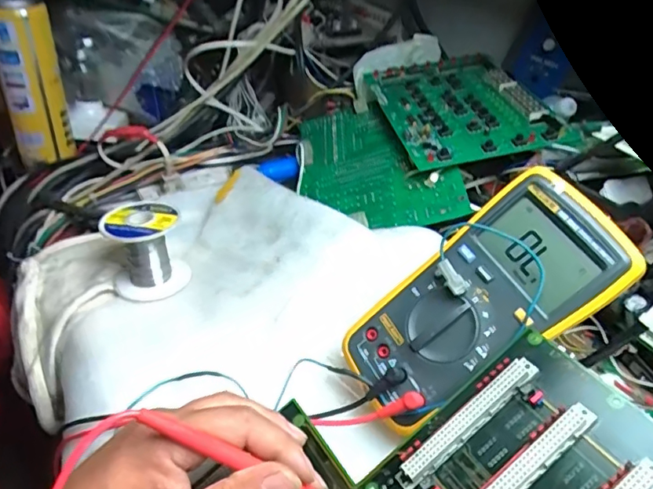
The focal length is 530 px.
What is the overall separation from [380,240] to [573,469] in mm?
211

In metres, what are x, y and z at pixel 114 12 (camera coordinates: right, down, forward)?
(-0.265, -0.290, 0.665)

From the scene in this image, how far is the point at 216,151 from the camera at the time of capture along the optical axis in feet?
2.053

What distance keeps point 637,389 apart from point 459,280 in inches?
8.88

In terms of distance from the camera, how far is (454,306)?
327mm

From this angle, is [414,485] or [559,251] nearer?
[414,485]

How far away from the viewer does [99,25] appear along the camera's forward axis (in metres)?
0.677

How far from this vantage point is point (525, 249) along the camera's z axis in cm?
32.2

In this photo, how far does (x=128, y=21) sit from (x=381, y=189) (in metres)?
0.430

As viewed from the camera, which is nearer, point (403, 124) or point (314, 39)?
point (403, 124)

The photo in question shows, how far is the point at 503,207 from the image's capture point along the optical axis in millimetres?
334

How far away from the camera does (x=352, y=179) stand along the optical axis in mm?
541

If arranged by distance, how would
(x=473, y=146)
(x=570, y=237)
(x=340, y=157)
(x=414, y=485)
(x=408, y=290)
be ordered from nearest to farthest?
(x=414, y=485), (x=570, y=237), (x=408, y=290), (x=473, y=146), (x=340, y=157)

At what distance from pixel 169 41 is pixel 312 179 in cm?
31.0

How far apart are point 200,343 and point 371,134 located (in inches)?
11.78

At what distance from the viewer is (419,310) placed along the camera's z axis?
1.104ft

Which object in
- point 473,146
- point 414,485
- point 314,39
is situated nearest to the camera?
point 414,485

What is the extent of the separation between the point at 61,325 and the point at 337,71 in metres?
0.445

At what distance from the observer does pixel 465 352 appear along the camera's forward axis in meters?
0.318

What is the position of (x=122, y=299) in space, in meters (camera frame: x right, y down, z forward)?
(-0.173, 0.047, 0.453)

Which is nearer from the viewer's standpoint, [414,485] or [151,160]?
[414,485]

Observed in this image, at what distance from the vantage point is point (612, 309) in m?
0.435

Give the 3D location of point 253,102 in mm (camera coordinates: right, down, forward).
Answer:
(-102, -198, 740)
